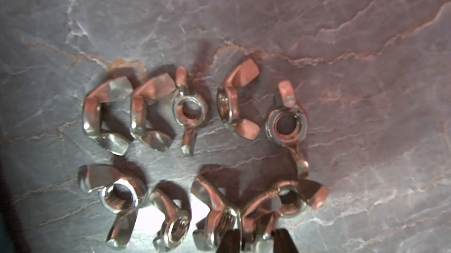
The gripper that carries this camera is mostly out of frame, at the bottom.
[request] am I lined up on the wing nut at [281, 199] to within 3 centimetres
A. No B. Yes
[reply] B
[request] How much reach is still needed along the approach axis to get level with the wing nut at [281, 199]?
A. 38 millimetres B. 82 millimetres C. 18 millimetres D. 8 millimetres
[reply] C
